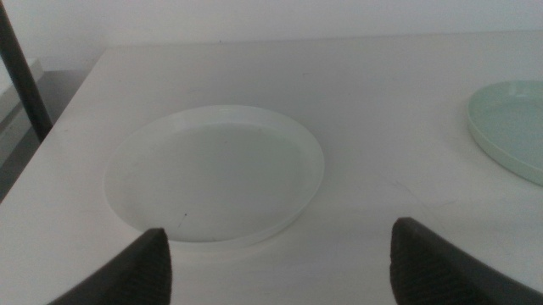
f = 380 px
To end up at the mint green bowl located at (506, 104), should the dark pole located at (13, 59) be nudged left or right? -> right
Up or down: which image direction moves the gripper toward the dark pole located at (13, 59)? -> up
